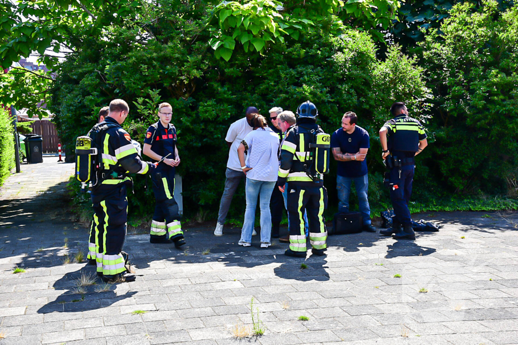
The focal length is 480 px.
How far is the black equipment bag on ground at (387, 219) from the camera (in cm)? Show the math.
Edge pixels: (387, 209), (387, 228)
Physical size ≈ 32.5 cm
Apparent size = 228 - 209 = 19 px
Distance = focal length · physical size / apparent size = 480 · 32.5 / 19 = 821.1 cm
